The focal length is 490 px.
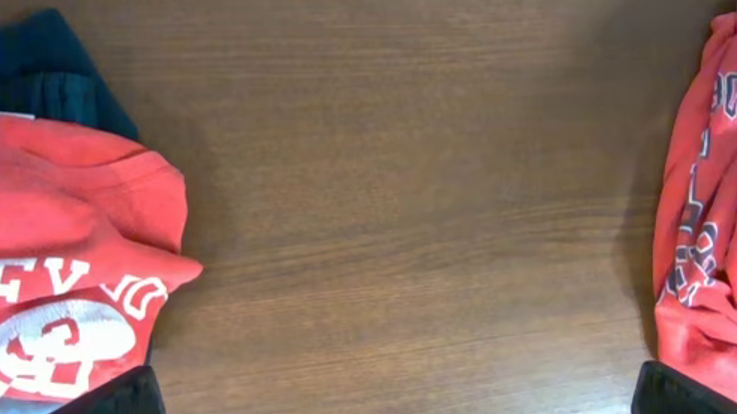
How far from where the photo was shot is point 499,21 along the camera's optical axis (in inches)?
17.16

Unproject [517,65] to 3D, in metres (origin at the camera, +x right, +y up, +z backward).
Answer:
(0.133, 0.127, -0.430)

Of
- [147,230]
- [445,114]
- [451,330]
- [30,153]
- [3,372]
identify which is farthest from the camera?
[445,114]

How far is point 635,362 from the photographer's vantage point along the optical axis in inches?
15.59

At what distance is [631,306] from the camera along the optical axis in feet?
1.324

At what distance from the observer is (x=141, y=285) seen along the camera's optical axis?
12.87 inches

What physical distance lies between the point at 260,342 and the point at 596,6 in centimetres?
42.3

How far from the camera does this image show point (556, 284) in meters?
0.401

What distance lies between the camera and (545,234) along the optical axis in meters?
0.407

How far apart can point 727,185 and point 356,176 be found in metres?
0.304

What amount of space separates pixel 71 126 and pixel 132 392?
306 millimetres

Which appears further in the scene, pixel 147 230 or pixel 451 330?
pixel 451 330

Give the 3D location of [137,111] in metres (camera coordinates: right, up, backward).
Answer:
(-0.179, 0.074, -0.392)

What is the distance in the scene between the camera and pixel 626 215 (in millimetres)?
417

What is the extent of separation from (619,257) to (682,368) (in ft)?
0.351

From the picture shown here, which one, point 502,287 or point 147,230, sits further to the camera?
point 502,287

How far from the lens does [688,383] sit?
77mm

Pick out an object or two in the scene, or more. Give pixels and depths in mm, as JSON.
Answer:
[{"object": "folded red shirt", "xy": [24, 278], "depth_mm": 278}, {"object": "dark garment", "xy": [50, 59], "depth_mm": 374}]
